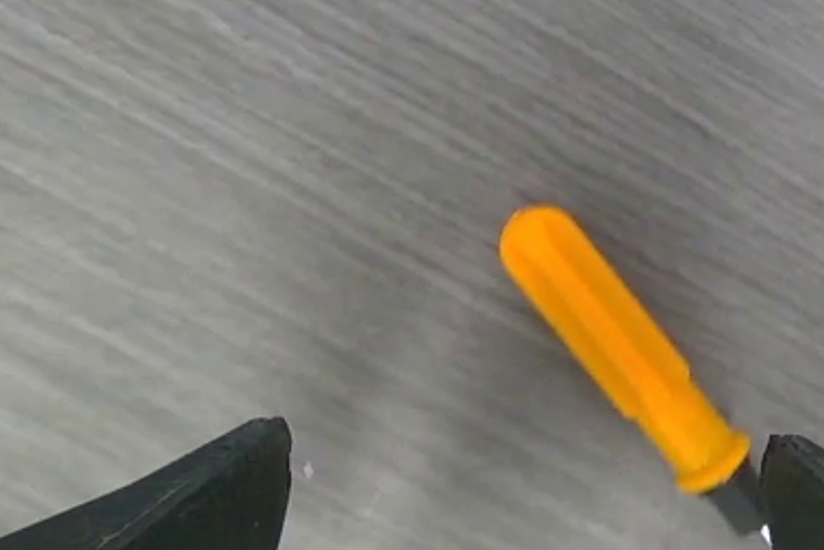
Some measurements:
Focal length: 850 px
### camera to the screwdriver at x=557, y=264 distance pls
Give it in millimeters. A rough figure will do. Format: JSON
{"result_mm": 182}

### Q: lateral offset of the screwdriver from the end effector's fingertips. Give it in millimeters. A rough figure will do. Format: JSON Use signs: + is right.
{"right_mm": 7}

